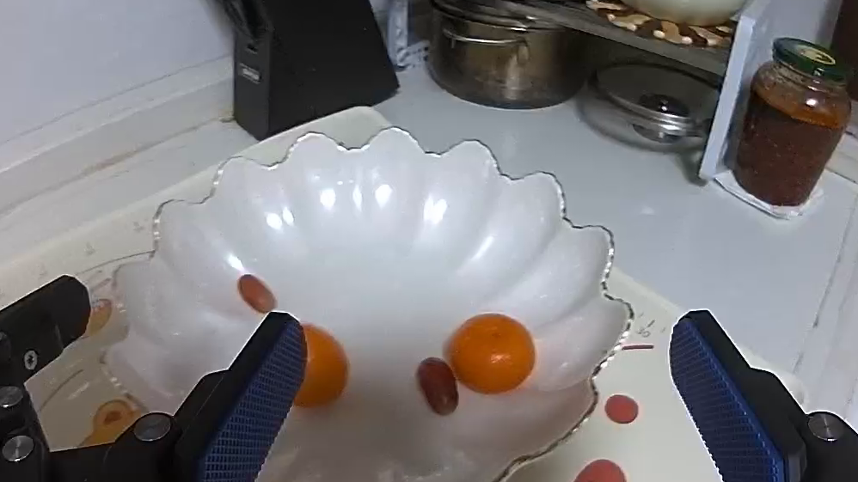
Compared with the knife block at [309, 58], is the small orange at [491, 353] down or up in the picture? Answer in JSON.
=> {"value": "down"}
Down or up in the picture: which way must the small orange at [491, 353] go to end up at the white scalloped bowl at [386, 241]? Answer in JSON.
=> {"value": "up"}
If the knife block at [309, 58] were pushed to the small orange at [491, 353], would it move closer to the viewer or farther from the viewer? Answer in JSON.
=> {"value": "closer"}
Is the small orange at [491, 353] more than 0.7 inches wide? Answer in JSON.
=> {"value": true}
